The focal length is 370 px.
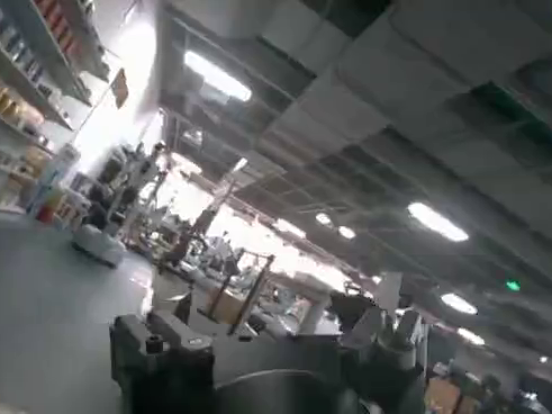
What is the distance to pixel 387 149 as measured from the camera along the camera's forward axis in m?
4.959

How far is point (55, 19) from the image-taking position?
2.303m

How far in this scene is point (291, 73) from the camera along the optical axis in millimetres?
5207

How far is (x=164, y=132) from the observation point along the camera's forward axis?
8.142 m
